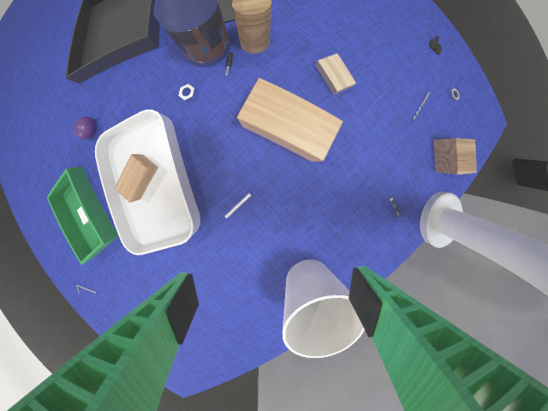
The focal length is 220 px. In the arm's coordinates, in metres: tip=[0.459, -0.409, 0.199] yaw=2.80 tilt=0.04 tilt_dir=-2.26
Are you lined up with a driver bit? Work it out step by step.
Driver bit: pixel (238, 205)
Going straight down, the gripper lands at: (268, 206)
Offset right in the image: about -0.036 m
Offset up in the image: about 0.003 m
Image right, in the arm's axes = (cos(yaw), sin(yaw)) = (cos(2.80), sin(2.80)) = (-0.942, 0.335)
Image up, in the arm's axes = (-sin(yaw), cos(yaw)) = (-0.335, -0.942)
Move = offset right * image right + offset up * image up = -0.036 * (-0.942, 0.335) + 0.003 * (-0.335, -0.942) = (0.033, -0.015) m
Target = tip + move = (0.459, -0.409) + (0.033, -0.015) = (0.492, -0.424) m
Distance to move = sqrt(0.033^2 + (-0.015)^2) = 0.036 m
Lined up (within 0.02 m)? 0.036 >= 0.02, so no
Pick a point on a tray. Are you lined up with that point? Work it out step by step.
Tray: pixel (161, 193)
Going straight down, the gripper lands at: (268, 206)
Offset right in the image: about -0.140 m
Offset up in the image: about 0.024 m
Image right, in the arm's axes = (cos(yaw), sin(yaw)) = (cos(2.80), sin(2.80)) = (-0.942, 0.335)
Image up, in the arm's axes = (-sin(yaw), cos(yaw)) = (-0.335, -0.942)
Move = offset right * image right + offset up * image up = -0.140 * (-0.942, 0.335) + 0.024 * (-0.335, -0.942) = (0.124, -0.070) m
Target = tip + move = (0.459, -0.409) + (0.124, -0.070) = (0.583, -0.479) m
Distance to move = sqrt(0.124^2 + (-0.070)^2) = 0.142 m
Lined up (within 0.02 m)? 0.142 >= 0.02, so no
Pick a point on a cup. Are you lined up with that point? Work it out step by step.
Cup: pixel (320, 318)
Going straight down, the gripper lands at: (268, 206)
Offset right in the image: about 0.062 m
Offset up in the image: about -0.140 m
Image right, in the arm's axes = (cos(yaw), sin(yaw)) = (cos(2.80), sin(2.80)) = (-0.942, 0.335)
Image up, in the arm's axes = (-sin(yaw), cos(yaw)) = (-0.335, -0.942)
Move = offset right * image right + offset up * image up = 0.062 * (-0.942, 0.335) + (-0.140) * (-0.335, -0.942) = (-0.012, 0.153) m
Target = tip + move = (0.459, -0.409) + (-0.012, 0.153) = (0.447, -0.256) m
Distance to move = sqrt((-0.012)^2 + 0.153^2) = 0.153 m
Lined up (within 0.02 m)? 0.153 >= 0.02, so no
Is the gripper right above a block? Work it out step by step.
Block: pixel (289, 121)
Going straight down, the gripper lands at: (268, 206)
Offset right in the image: about 0.024 m
Offset up in the image: about 0.094 m
Image right, in the arm's axes = (cos(yaw), sin(yaw)) = (cos(2.80), sin(2.80)) = (-0.942, 0.335)
Image up, in the arm's axes = (-sin(yaw), cos(yaw)) = (-0.335, -0.942)
Move = offset right * image right + offset up * image up = 0.024 * (-0.942, 0.335) + 0.094 * (-0.335, -0.942) = (-0.054, -0.081) m
Target = tip + move = (0.459, -0.409) + (-0.054, -0.081) = (0.405, -0.490) m
Distance to move = sqrt((-0.054)^2 + (-0.081)^2) = 0.097 m
Lined up (within 0.02 m)? 0.097 >= 0.02, so no
